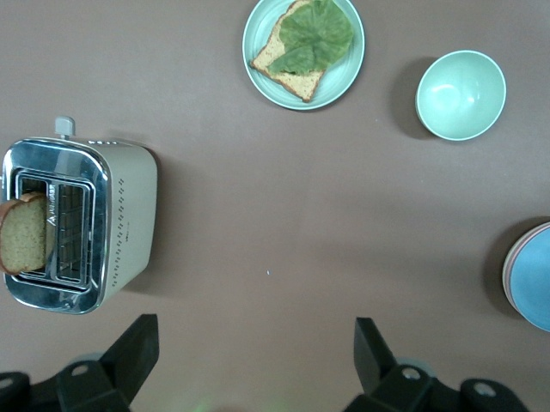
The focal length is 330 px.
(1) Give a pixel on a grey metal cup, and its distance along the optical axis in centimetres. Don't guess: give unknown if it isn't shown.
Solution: unknown
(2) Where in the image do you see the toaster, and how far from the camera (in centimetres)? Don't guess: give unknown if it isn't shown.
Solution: column 82, row 226, 48.6 cm
